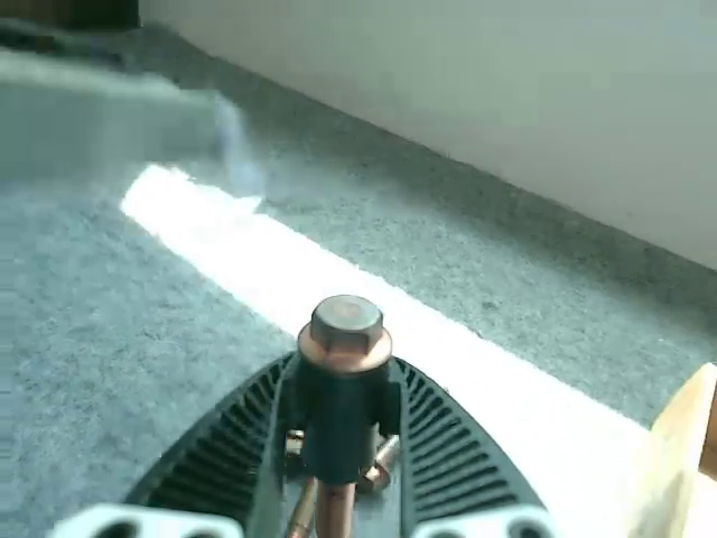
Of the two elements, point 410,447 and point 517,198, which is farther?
point 517,198

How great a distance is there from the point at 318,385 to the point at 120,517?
0.151ft

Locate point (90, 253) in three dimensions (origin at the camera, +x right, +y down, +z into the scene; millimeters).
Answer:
(-175, -10, 317)

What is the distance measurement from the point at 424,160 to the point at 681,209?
0.719ft

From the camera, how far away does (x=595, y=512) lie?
23.5cm

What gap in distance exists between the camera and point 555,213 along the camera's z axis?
44.2 cm

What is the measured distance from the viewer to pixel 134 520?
68mm

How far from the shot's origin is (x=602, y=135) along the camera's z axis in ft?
1.35

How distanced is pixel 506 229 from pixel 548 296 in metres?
0.08

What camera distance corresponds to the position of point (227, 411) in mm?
97

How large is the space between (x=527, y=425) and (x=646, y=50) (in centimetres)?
28.6

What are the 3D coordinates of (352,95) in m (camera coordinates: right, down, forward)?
(-0.020, -0.183, 0.533)

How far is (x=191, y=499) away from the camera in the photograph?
7.9 cm

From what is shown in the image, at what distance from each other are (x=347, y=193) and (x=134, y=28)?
0.44 metres

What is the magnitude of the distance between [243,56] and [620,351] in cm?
51.2

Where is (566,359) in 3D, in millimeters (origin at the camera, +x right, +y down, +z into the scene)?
(118, 55, 308)

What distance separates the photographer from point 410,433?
9.6cm

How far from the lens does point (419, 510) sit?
0.08m

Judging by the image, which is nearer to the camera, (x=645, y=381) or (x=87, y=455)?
(x=87, y=455)

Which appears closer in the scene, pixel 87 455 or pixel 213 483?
pixel 213 483

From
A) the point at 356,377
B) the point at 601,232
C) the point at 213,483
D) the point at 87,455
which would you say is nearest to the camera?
the point at 213,483

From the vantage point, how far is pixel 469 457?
8.9 centimetres

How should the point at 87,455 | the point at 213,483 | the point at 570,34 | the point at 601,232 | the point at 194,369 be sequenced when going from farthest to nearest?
the point at 601,232 → the point at 570,34 → the point at 194,369 → the point at 87,455 → the point at 213,483
